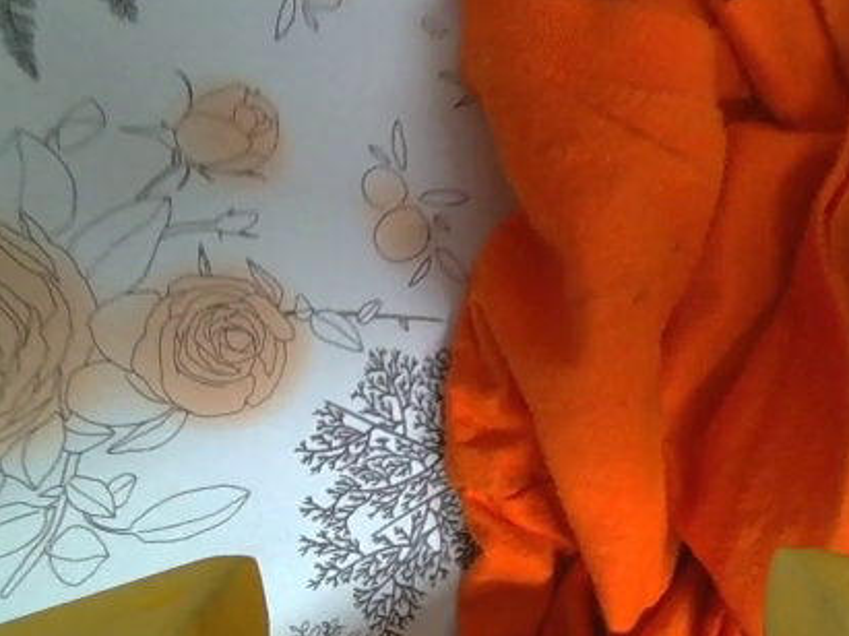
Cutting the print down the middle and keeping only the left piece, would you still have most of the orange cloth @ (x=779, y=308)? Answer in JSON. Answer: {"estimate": "no"}
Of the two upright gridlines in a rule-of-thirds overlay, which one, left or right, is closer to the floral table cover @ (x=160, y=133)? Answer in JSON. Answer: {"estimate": "left"}
